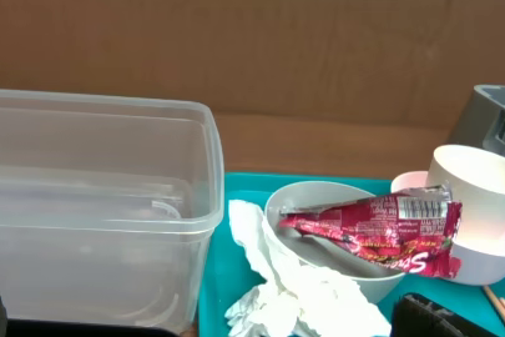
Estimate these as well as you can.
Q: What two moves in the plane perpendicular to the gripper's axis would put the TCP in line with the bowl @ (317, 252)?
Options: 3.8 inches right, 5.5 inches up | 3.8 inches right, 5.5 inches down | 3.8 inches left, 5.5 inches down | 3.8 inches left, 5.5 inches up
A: 3.8 inches right, 5.5 inches down
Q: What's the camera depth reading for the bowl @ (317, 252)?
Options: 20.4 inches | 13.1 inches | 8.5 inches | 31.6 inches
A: 13.1 inches
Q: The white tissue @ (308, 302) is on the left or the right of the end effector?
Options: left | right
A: right
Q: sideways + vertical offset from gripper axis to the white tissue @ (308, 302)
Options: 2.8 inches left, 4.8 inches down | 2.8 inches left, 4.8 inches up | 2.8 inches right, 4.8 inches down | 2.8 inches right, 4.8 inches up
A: 2.8 inches right, 4.8 inches down
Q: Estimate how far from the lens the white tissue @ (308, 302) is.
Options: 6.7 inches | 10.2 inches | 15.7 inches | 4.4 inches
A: 10.2 inches
